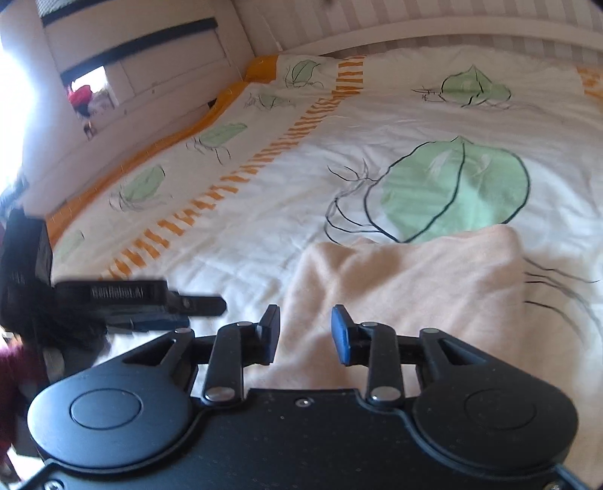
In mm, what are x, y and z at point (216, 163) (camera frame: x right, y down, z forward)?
(-215, -204, 643)

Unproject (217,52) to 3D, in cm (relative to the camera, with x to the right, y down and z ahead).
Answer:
(-37.3, -82.9, 95.5)

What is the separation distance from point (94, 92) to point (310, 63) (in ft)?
2.63

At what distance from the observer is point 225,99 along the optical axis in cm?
90.3

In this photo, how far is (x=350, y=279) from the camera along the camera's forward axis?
22.5 cm

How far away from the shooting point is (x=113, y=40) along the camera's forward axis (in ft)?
1.97

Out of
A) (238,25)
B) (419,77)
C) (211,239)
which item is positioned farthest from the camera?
(238,25)

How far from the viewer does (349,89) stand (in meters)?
0.81

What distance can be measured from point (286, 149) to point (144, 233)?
35.6 cm

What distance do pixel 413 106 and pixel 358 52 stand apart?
458 mm

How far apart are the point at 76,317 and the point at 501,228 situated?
0.31 metres

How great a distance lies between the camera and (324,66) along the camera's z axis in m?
0.86

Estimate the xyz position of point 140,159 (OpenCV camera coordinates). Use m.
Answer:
(-0.504, -0.269, 0.732)

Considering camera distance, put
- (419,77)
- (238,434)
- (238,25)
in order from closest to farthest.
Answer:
(238,434) < (419,77) < (238,25)

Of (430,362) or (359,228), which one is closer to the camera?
(430,362)

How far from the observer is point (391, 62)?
71.9cm

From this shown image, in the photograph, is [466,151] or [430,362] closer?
[430,362]

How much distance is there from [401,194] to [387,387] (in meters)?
0.34

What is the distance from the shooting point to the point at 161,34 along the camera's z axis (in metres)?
0.73

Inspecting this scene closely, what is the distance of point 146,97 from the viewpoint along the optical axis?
2.547ft

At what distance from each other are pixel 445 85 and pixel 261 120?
546 millimetres

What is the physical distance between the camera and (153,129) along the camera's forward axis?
81.4cm

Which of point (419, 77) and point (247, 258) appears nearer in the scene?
point (247, 258)
